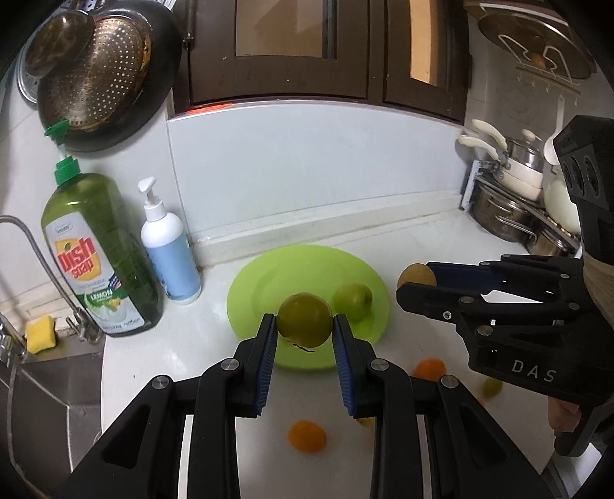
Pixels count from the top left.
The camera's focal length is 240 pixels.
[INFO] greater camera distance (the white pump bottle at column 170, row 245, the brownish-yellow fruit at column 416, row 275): The white pump bottle.
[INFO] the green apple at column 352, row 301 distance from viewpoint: 0.27 meters.
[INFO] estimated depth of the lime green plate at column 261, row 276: 0.35 meters.
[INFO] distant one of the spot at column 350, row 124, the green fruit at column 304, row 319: The spot at column 350, row 124.
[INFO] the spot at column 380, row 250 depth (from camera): 0.43 meters.
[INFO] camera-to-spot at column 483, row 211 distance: 0.51 meters.
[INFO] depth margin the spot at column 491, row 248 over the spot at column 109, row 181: 0.26 meters.
